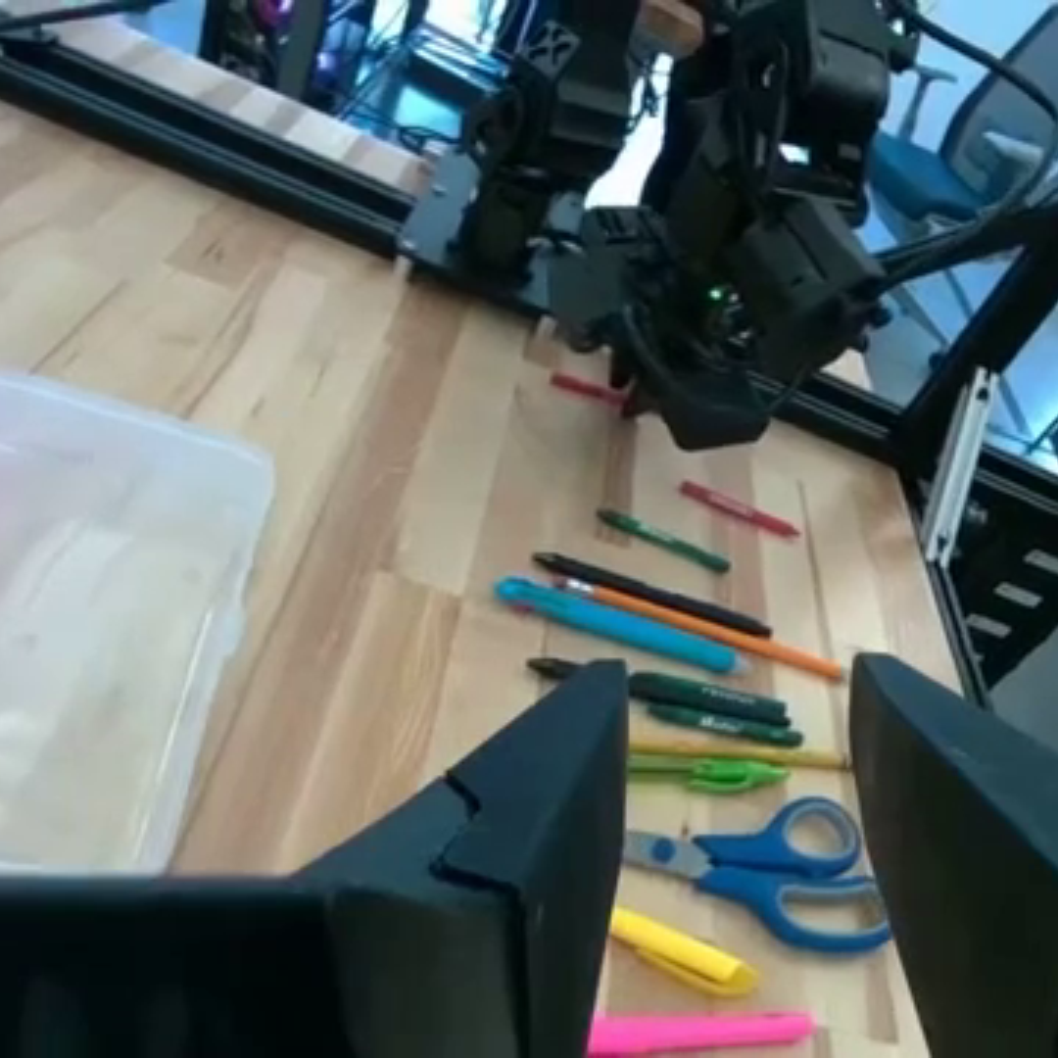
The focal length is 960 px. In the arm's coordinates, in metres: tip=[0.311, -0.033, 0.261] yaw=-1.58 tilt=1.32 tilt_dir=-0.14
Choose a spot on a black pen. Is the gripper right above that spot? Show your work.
Black pen: at (556, 562)
Spot straight below the gripper: below the image
Gap right in the image ≈ 0.041 m
Gap up in the image ≈ 0.332 m
Image right, in the arm's axes = (cos(yaw), sin(yaw)) = (cos(-1.58), sin(-1.58)) = (-0.009, -1.000)
Image up, in the arm's axes = (-sin(yaw), cos(yaw)) = (1.000, -0.009)
Move = gap right × image right + gap up × image up = 0.041 × (-0.009, -1.000) + 0.332 × (1.000, -0.009) = (0.332, -0.044) m
New position = tip + move = (0.311, -0.033) + (0.332, -0.044) = (0.643, -0.077) m
Distance to move = √(0.332² + (-0.044)²) = 0.335 m
Lined up (within 0.02 m)? 0.335 ≥ 0.02, so no
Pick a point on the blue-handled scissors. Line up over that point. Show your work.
Blue-handled scissors: at (753, 868)
Spot straight below the gripper: below the image
Gap right in the image ≈ 0.153 m
Gap up in the image ≈ 0.180 m
Image right, in the arm's axes = (cos(yaw), sin(yaw)) = (cos(-1.58), sin(-1.58)) = (-0.009, -1.000)
Image up, in the arm's axes = (-sin(yaw), cos(yaw)) = (1.000, -0.009)
Move = gap right × image right + gap up × image up = 0.153 × (-0.009, -1.000) + 0.180 × (1.000, -0.009) = (0.179, -0.155) m
New position = tip + move = (0.311, -0.033) + (0.179, -0.155) = (0.490, -0.188) m
Distance to move = √(0.179² + (-0.155)²) = 0.237 m
Lined up before the move (within 0.02 m)? 0.237 ≥ 0.02, so no
